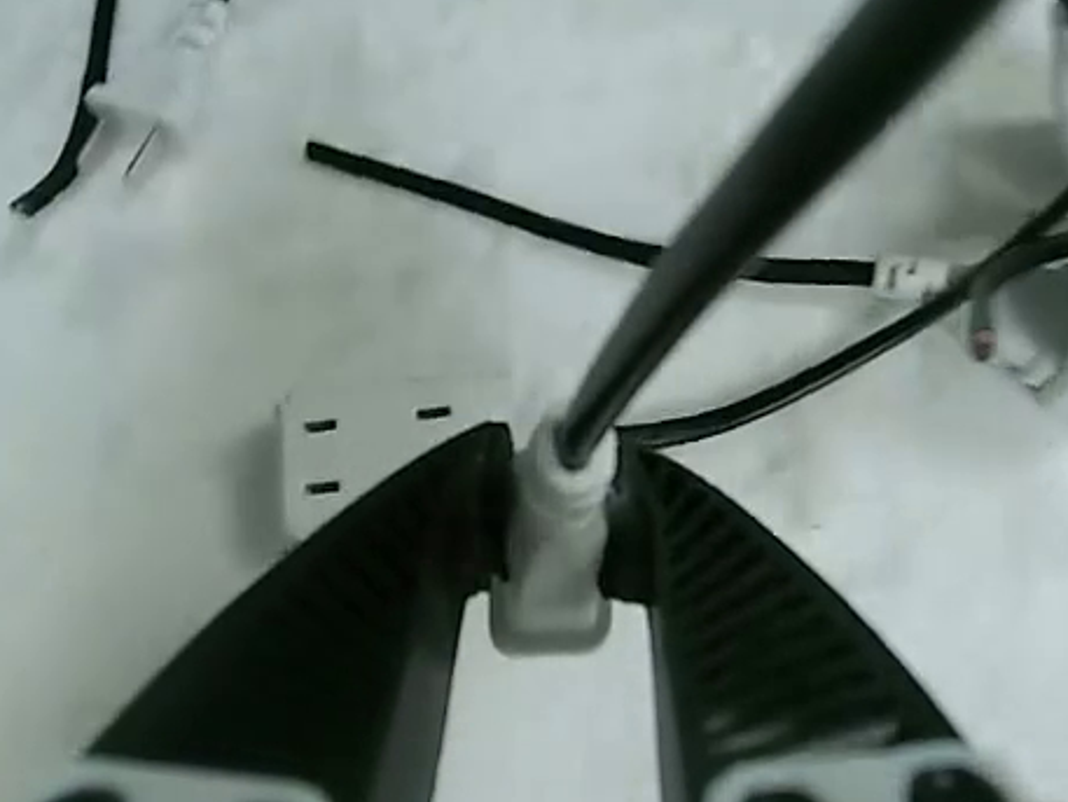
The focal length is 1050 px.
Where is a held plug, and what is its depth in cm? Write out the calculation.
Pixel: (545, 576)
Opposite edges: (508, 537), (606, 542)
Size in the image = sqrt((606 - 508)**2 + (542 - 537)**2) = 98 px
Physical size ~ 1.2 cm
Distance = focal length * physical size / size in the image = 1050 * 1.2 / 98 = 12.9 cm
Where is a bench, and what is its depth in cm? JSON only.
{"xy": [29, 707], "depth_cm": 20.3}
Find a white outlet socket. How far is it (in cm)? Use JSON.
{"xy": [358, 447], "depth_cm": 22.0}
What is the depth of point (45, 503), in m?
0.218
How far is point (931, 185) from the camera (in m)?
0.238
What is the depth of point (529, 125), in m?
0.249
